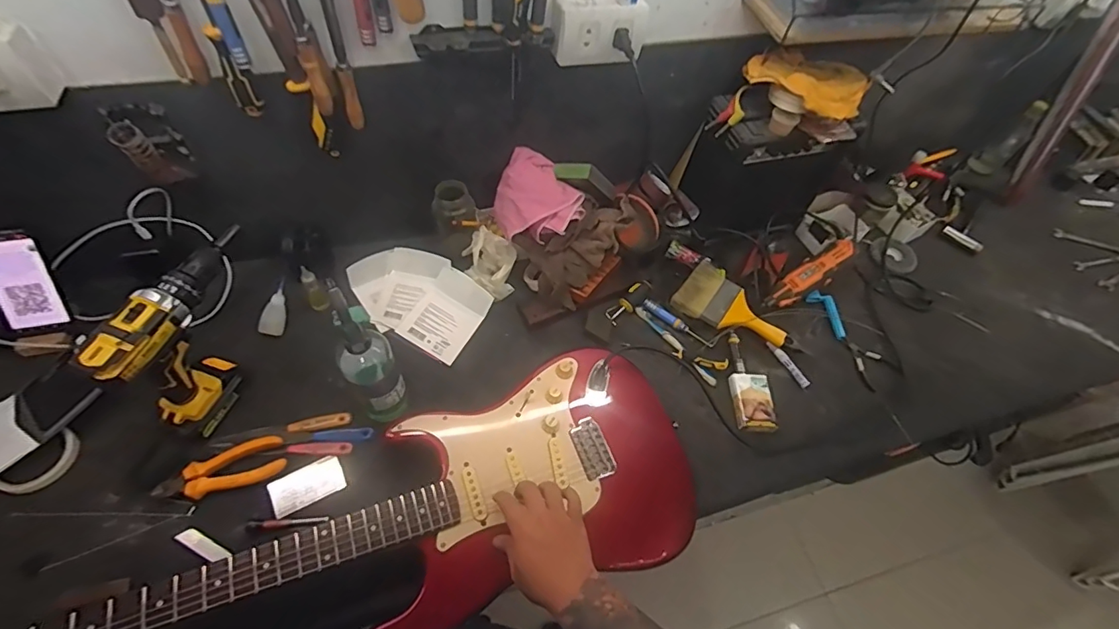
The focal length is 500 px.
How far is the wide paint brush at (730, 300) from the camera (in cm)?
86.3
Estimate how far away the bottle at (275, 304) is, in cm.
76.8
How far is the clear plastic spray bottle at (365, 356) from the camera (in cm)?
65.8
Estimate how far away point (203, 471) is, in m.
0.639
